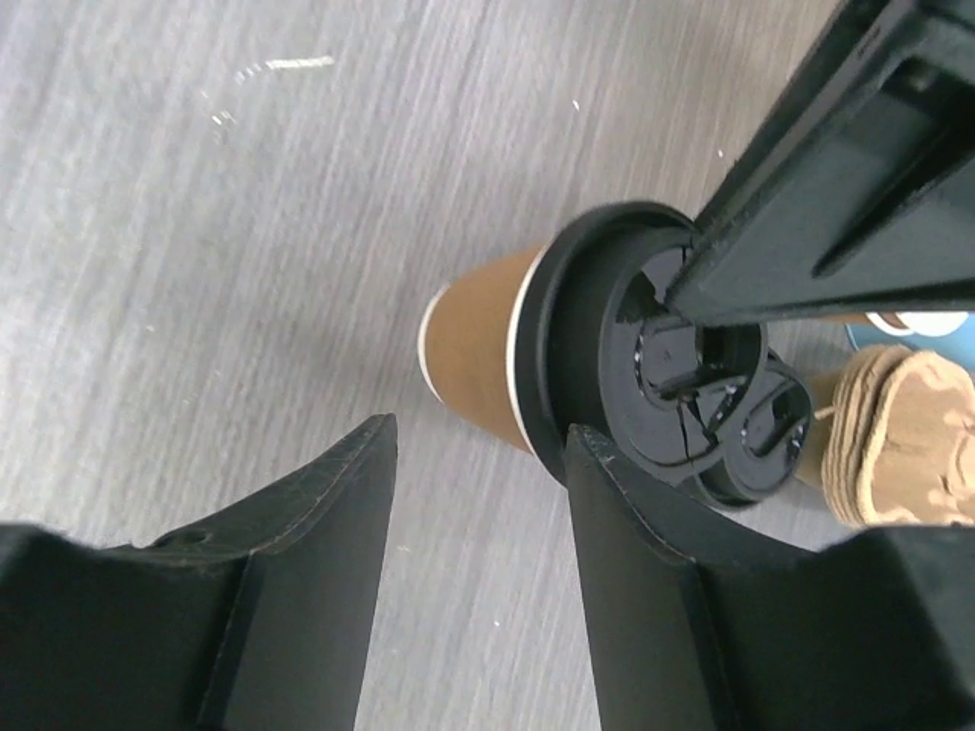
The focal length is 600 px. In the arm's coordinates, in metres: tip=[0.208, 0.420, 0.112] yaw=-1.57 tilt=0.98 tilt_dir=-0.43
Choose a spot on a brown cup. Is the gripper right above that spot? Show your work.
Brown cup: at (465, 343)
Where the gripper would land: (351, 406)
Error right in the picture: about 0.014 m
Error up in the picture: about 0.024 m
Picture right, in the arm's axes = (cos(yaw), sin(yaw)) = (cos(-1.57), sin(-1.57)) = (0.001, -1.000)
Picture up, in the arm's axes = (-sin(yaw), cos(yaw)) = (1.000, 0.001)
Move = error right * picture right + error up * picture up = 0.014 * (0.001, -1.000) + 0.024 * (1.000, 0.001) = (0.024, -0.014) m
New position = tip + move = (0.208, 0.420) + (0.024, -0.014) = (0.232, 0.406) m
Length of the move = sqrt(0.024^2 + (-0.014)^2) = 0.028 m
Lined up (within 0.02 m)? 0.028 >= 0.02, so no
